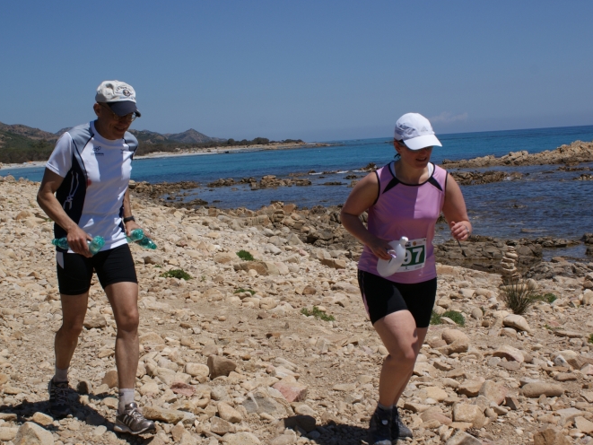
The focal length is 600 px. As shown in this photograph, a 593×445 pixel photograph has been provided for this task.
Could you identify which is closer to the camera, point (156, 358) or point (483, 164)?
point (156, 358)

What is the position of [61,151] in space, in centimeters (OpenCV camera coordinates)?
(-137, -41, 346)

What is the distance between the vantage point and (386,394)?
362 centimetres

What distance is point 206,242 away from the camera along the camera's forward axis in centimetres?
1127

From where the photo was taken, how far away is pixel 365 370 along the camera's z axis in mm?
5044

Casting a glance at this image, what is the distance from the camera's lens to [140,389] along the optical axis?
4292mm

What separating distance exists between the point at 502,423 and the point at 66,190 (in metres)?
3.21

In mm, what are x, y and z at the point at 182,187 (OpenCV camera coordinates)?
(-7353, -2228, 38750)

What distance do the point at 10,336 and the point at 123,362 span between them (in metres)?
2.16

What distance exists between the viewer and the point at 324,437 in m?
3.90

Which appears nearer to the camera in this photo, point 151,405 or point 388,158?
point 151,405

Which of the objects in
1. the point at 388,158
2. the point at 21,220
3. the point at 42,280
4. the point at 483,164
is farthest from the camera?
the point at 388,158

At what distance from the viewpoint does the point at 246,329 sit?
20.0ft

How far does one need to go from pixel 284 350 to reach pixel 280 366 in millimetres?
491

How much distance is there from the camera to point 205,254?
10.1m

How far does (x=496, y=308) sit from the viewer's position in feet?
25.4

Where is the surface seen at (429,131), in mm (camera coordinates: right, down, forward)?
(750, -515, 3453)

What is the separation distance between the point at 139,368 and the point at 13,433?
124cm

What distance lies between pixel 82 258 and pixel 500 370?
3.55 metres

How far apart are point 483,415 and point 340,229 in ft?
46.2

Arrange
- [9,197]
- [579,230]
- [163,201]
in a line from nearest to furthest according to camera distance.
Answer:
[9,197] → [579,230] → [163,201]

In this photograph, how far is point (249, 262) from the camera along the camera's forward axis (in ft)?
30.8

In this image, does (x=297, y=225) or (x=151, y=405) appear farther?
(x=297, y=225)
